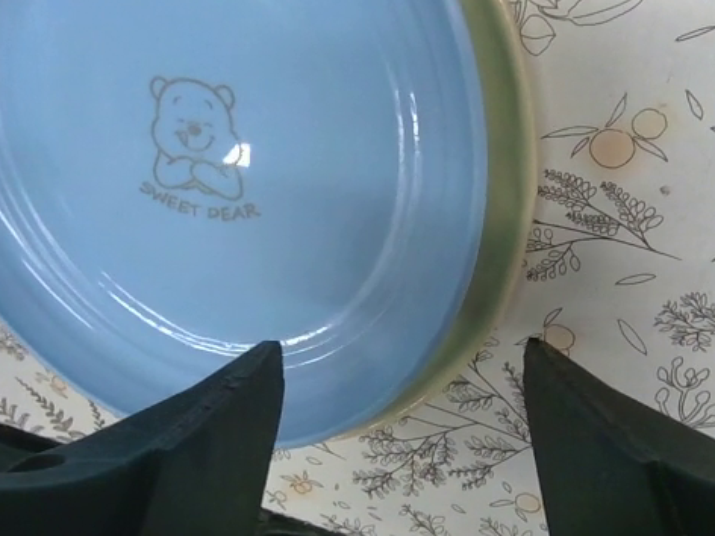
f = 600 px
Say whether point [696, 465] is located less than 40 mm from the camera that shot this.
Nope.
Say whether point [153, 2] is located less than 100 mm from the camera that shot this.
Nope.
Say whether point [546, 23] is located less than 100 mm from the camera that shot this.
Nope.
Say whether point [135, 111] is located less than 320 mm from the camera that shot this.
Yep.
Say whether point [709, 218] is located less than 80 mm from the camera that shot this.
Nope.
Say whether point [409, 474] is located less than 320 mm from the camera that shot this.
Yep.
